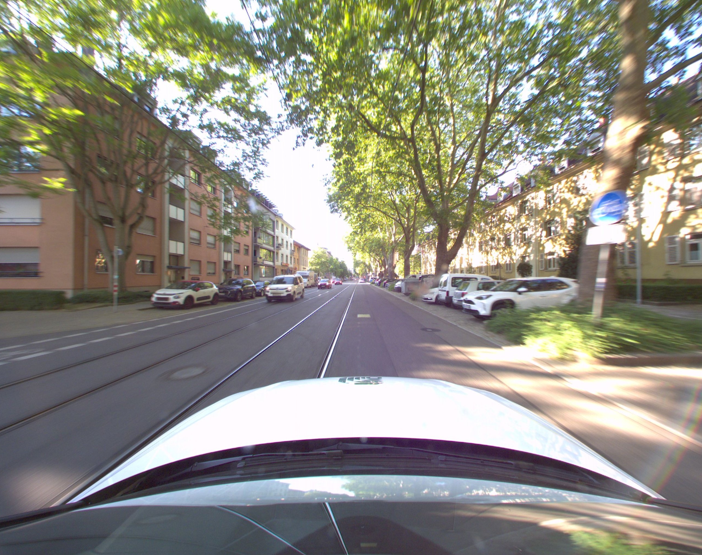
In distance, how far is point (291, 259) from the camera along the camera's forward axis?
63.4 metres

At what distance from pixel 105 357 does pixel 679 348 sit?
35.9 feet

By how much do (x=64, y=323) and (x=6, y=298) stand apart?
5.76m

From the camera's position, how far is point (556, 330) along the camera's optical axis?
5208mm

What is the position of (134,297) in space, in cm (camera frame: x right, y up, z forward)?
(-1217, -110, 1522)

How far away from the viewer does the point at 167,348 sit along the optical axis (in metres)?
5.88

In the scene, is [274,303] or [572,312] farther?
[274,303]

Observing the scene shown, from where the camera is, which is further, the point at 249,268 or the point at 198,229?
the point at 249,268

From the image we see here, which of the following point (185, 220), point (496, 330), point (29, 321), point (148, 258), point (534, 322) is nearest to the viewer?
point (534, 322)

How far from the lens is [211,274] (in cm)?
2888

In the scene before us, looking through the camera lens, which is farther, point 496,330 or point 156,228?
point 156,228

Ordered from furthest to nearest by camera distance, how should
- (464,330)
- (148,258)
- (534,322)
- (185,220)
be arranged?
(185,220)
(148,258)
(464,330)
(534,322)

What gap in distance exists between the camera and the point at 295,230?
214ft

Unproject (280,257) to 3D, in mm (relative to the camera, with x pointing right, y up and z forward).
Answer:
(-14145, 4065, 54350)

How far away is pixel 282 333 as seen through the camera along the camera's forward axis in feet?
24.2

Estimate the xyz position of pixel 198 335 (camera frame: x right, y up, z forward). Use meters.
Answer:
(-4.03, -1.53, 7.16)

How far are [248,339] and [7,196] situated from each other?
19582 millimetres

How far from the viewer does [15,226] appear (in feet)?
49.7

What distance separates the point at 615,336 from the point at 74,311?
18675 millimetres

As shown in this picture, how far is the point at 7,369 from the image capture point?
183 inches

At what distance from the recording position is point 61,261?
1501cm

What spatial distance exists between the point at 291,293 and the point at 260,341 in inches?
440

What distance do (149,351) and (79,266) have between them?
580 inches
